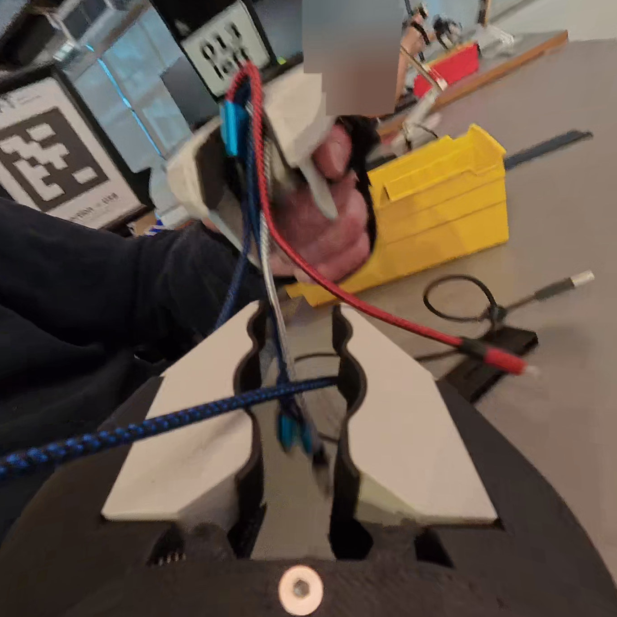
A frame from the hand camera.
Point (191,368) appears at a camera distance of 95mm.
Point (218,197) is at a depth of 134mm.
Comparing how far point (354,496) and point (321,390) are from the camera, the nearer is point (354,496).
Measured from the camera, point (475,129) is 522mm away.
The depth of point (395,281) is 490mm.
